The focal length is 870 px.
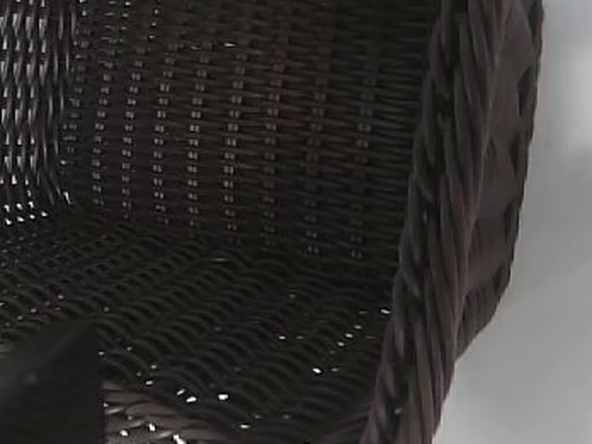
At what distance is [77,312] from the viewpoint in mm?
313

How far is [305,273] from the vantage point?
330mm

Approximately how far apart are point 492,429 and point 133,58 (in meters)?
0.22

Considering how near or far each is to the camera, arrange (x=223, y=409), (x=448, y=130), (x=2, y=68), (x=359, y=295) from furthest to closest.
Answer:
(x=2, y=68)
(x=359, y=295)
(x=223, y=409)
(x=448, y=130)

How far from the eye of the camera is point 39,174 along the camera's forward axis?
1.347ft

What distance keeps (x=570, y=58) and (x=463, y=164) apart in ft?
0.37

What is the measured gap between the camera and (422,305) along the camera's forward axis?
18.9 cm

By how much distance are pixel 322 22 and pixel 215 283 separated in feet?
0.35

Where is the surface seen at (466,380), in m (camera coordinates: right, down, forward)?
(0.057, 0.052, 0.291)

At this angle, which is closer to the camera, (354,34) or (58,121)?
(354,34)

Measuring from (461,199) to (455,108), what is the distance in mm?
20

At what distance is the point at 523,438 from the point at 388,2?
15.8 centimetres

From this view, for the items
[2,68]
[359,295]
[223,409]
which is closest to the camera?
[223,409]

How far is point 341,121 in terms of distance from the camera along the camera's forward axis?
323 millimetres

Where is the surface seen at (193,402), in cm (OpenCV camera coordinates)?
(-2.8, 5.0, 25.4)

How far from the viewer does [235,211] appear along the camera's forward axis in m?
0.35

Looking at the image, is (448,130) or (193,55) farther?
(193,55)

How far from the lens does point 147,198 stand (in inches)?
14.82

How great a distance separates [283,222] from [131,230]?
0.08 meters

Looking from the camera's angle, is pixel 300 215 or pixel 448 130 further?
pixel 300 215

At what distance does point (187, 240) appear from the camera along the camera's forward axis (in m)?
0.36

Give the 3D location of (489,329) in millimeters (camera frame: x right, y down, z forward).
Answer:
(64, 35, 287)

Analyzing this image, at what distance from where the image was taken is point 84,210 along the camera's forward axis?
0.40 m
